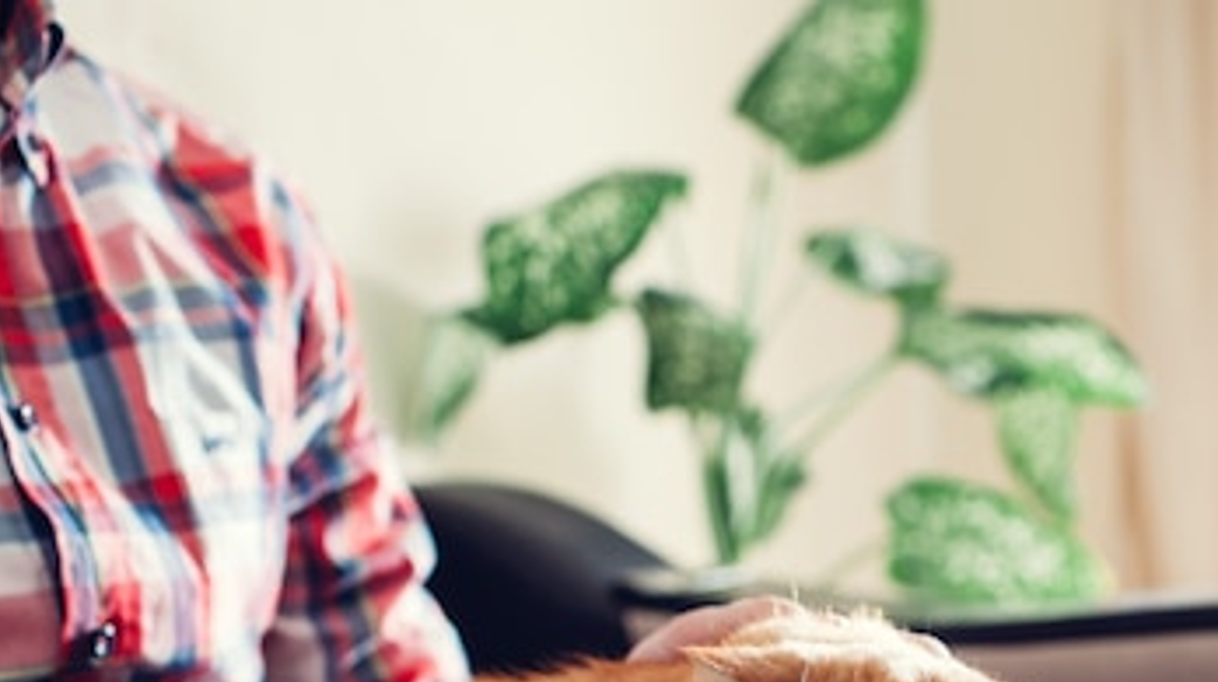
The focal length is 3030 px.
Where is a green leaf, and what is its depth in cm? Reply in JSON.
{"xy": [1023, 354], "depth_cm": 177.3}
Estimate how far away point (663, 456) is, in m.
2.005
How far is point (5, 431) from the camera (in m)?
1.175
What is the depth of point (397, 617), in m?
1.377
